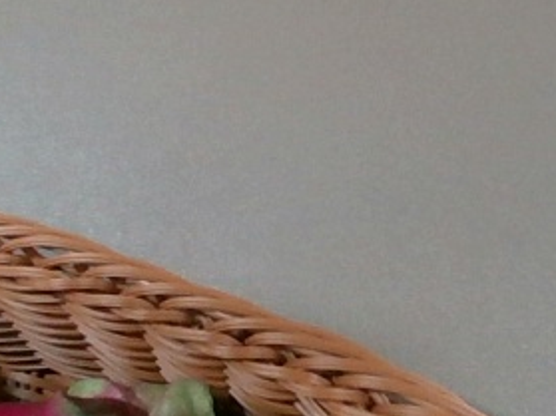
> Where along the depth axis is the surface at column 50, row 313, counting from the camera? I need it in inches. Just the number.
8.4
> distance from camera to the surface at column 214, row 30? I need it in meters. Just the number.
0.285
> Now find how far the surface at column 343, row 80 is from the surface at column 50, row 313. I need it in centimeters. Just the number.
12.5
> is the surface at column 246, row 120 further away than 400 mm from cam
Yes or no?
no
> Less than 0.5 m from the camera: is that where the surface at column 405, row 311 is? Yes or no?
yes
